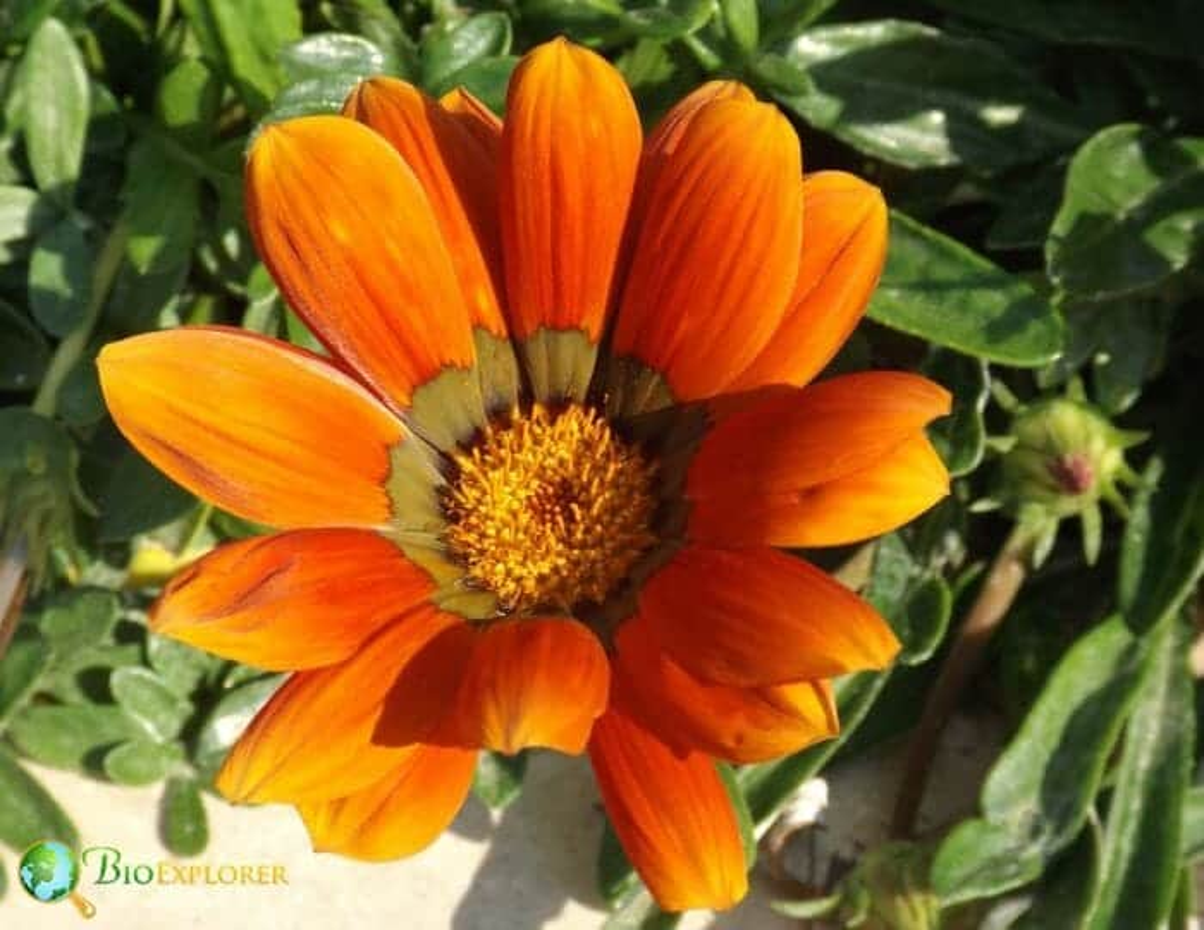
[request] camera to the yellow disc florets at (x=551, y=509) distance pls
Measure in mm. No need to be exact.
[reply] around 239 mm
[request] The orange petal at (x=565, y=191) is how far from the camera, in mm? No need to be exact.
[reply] around 219 mm
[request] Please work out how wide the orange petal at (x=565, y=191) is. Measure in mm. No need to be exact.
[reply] around 11 mm
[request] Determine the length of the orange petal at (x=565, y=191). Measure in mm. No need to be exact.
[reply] around 30 mm
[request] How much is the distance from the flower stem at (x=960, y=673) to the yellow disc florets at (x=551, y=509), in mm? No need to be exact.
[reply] around 56 mm
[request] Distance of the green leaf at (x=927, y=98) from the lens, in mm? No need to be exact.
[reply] around 264 mm
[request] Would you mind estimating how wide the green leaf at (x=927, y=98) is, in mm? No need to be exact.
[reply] around 15 mm
